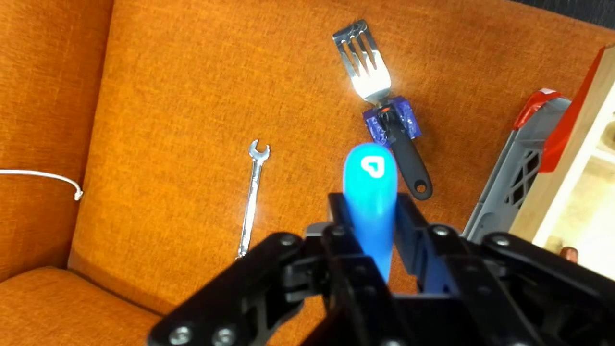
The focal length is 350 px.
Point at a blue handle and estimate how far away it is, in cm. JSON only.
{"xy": [370, 168], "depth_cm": 14.6}
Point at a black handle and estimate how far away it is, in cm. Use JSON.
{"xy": [411, 165], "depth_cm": 37.8}
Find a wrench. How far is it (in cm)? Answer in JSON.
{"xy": [259, 156], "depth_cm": 46.5}
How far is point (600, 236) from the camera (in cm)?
30.2
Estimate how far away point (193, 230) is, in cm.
49.8
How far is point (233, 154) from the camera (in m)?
0.471
